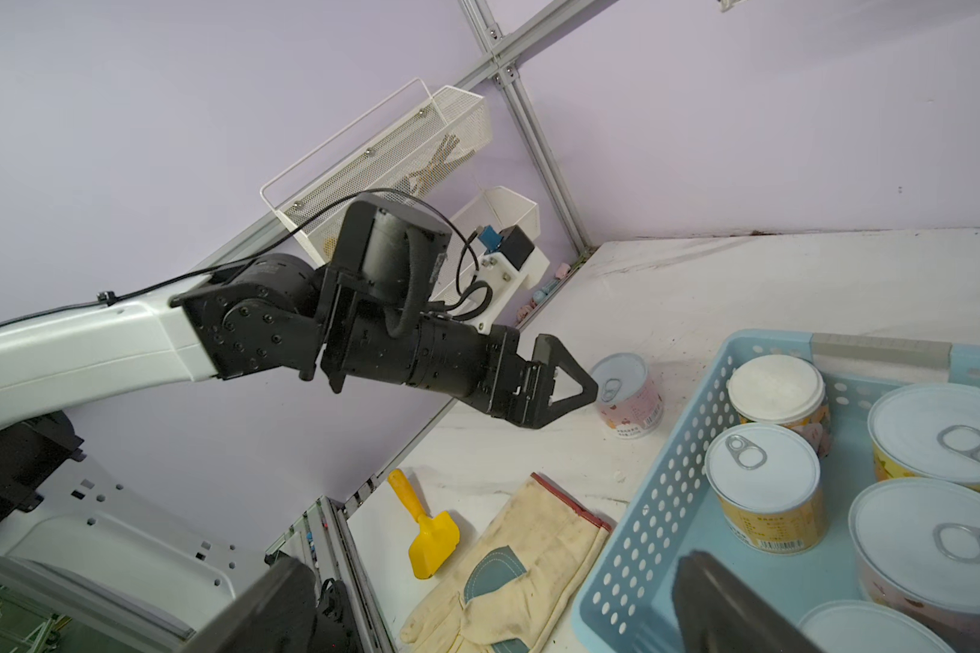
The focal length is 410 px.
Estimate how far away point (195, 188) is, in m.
0.57
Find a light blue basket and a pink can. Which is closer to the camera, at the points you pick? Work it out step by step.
Light blue basket: pixel (673, 517), depth ≈ 35.3 cm
Pink can: pixel (630, 405), depth ≈ 44.5 cm
Compare the depths: 35.3 < 44.5
Closer: light blue basket
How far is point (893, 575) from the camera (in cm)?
23.3
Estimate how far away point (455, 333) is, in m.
0.31
